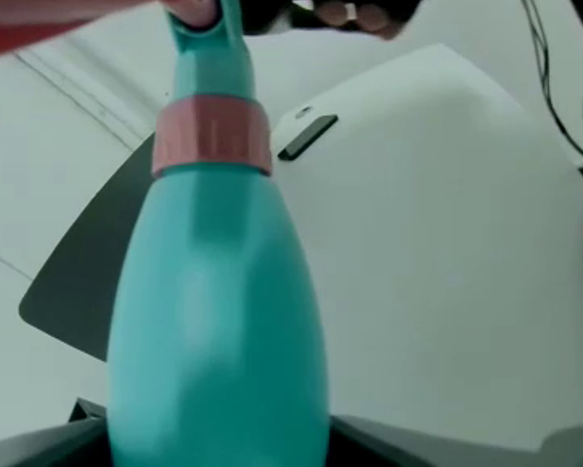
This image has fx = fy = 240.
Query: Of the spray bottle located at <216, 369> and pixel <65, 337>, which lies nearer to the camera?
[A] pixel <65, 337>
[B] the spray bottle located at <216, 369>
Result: [B]
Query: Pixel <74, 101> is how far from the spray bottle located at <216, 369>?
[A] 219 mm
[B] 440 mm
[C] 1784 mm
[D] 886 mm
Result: [D]
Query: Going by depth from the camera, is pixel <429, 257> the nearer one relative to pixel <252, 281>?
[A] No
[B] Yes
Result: [A]
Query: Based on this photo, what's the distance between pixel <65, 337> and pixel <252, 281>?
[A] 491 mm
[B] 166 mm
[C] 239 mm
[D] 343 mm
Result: [D]
